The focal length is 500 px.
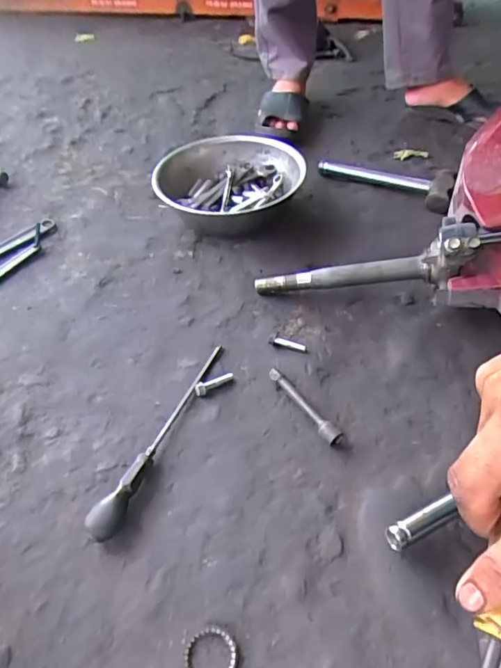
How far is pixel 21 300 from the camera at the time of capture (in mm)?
771

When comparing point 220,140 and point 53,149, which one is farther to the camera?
point 53,149

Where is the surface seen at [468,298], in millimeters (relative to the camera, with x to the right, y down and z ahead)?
(295, -48, 673)

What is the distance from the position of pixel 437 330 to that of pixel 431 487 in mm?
249

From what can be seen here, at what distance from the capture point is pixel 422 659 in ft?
1.503

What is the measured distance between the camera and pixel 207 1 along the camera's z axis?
159.4 centimetres

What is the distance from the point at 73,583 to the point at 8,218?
672 mm

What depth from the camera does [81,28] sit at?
142.2cm

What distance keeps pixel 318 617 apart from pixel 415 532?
12.7 centimetres

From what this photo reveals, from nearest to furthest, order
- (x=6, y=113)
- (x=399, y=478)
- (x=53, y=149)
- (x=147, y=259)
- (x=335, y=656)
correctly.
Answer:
(x=335, y=656) < (x=399, y=478) < (x=147, y=259) < (x=53, y=149) < (x=6, y=113)

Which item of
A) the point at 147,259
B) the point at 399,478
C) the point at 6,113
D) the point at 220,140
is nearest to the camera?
the point at 399,478

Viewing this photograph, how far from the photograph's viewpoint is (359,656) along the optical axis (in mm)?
460

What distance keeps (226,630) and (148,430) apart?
0.244m

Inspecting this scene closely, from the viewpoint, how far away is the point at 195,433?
619 mm

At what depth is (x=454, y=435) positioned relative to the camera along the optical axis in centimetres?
62.0

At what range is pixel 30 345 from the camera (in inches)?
28.08

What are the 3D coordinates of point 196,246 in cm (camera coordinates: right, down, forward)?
(-9.3, -15.1, 85.8)

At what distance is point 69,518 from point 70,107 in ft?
3.345

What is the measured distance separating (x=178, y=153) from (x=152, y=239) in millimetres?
181

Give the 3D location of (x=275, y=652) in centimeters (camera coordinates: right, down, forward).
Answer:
(2.4, 29.8, 46.5)

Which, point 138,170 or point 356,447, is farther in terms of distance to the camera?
point 138,170

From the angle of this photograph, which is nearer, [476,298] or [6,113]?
[476,298]

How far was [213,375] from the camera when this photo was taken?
0.678m
